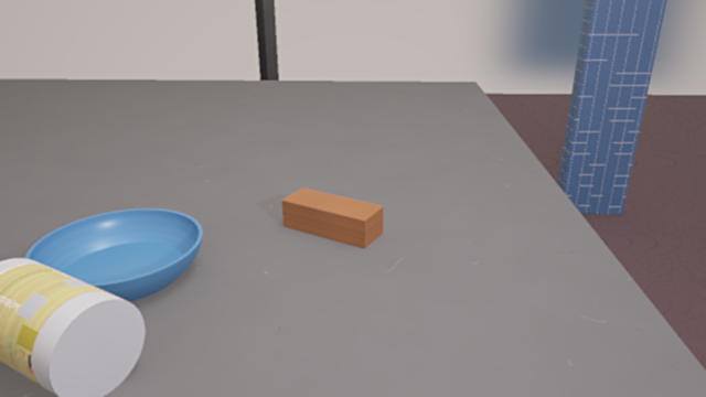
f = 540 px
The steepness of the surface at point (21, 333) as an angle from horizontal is 56 degrees.
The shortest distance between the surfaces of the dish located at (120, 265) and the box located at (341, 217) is 7.7 centimeters.
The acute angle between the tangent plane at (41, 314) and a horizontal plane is 31 degrees.
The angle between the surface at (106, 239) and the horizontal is 48 degrees.
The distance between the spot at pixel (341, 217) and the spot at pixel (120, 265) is 17.8 centimeters.
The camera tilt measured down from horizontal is 23 degrees.
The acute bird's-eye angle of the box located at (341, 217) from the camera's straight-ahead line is 59 degrees.
